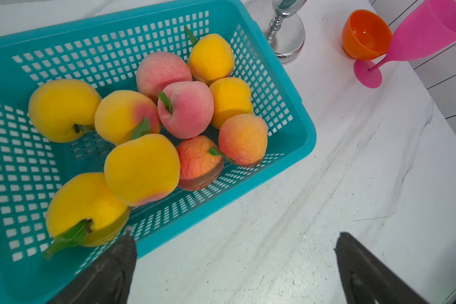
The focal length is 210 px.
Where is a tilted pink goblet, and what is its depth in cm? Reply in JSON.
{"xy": [425, 32], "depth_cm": 33.5}
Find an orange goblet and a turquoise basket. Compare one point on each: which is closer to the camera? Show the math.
Orange goblet: pixel (366, 35), depth ≈ 47.7 cm
Turquoise basket: pixel (294, 92), depth ≈ 28.9 cm
Comparison: 28.9 < 47.7
Closer: turquoise basket
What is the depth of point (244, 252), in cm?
30.3
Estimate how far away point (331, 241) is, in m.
0.335
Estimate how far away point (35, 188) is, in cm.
23.1
